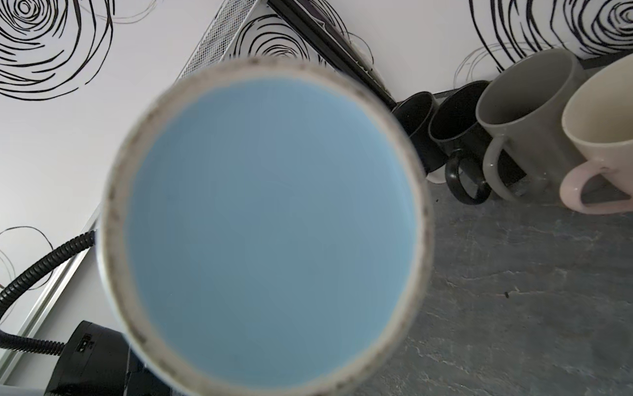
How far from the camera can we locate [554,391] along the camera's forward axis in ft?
0.955

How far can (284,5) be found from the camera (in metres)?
0.688

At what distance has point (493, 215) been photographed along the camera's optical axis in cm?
42.6

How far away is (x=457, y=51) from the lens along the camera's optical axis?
60.1 cm

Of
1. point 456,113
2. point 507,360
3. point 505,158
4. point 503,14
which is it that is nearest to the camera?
point 507,360

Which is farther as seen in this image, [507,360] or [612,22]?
[612,22]

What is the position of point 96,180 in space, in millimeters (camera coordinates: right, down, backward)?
(-427, -31, -580)

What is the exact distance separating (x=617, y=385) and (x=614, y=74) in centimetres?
21.6

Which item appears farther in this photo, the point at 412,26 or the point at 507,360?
the point at 412,26

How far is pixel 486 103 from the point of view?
37.1 centimetres

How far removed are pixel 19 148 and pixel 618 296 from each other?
0.823 metres

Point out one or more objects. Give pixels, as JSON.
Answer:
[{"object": "grey mug", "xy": [529, 102]}]

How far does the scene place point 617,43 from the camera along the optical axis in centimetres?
45.1

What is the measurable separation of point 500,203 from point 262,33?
0.542 metres

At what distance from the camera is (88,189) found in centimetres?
57.5

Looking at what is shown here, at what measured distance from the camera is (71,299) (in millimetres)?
574

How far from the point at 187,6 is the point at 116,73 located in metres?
0.187

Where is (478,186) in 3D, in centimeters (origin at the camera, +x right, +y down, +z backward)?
(19.3, -1.3, -43.8)
